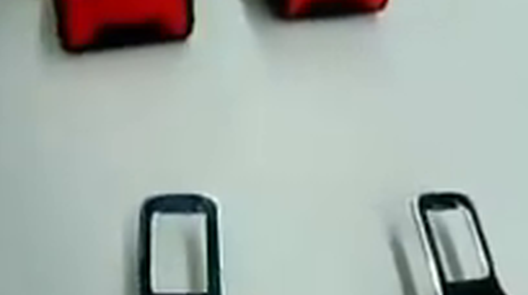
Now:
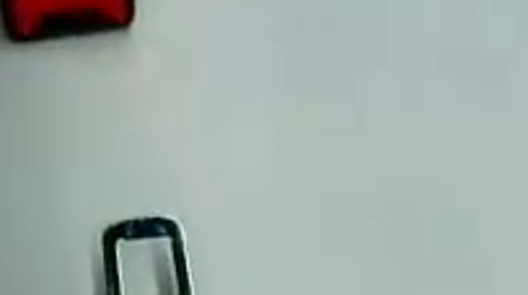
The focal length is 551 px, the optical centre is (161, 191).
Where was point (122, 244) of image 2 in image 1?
moved
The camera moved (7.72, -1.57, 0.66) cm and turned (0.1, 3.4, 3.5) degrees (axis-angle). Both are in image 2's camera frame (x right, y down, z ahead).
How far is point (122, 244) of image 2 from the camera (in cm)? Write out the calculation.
Same point in image 1: it moved, so can't triangulate
Estimated depth ≈ 16.8 cm
